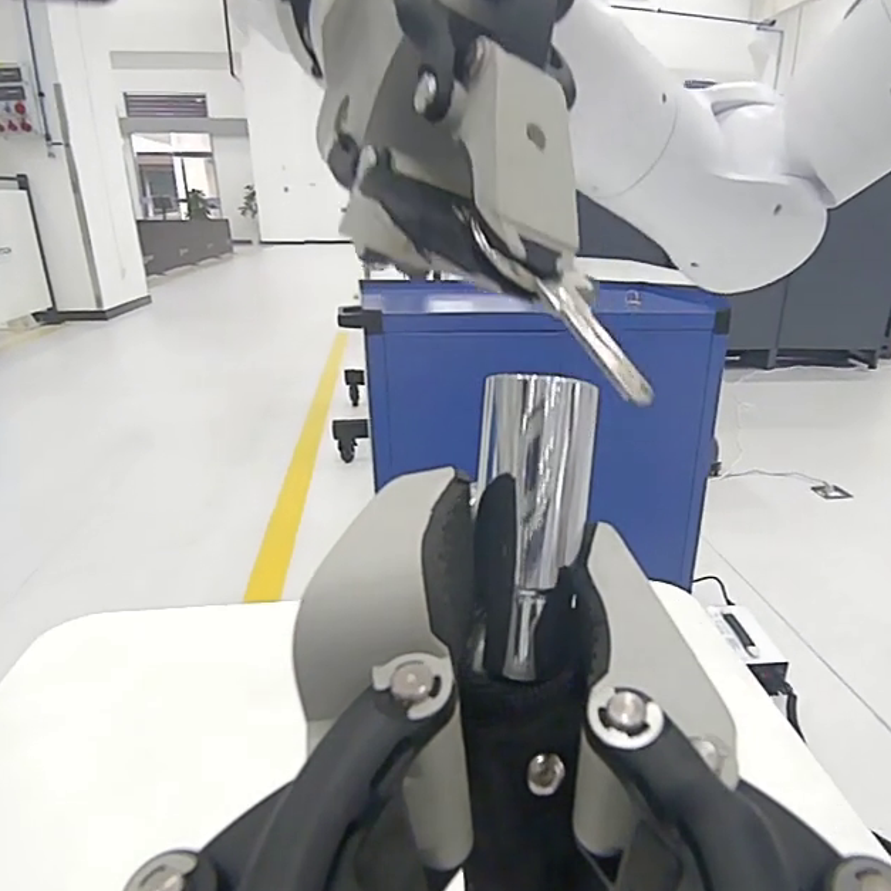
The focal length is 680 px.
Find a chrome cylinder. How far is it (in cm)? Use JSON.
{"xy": [536, 463], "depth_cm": 11.4}
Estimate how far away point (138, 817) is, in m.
0.413
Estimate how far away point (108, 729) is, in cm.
48.2
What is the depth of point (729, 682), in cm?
54.8
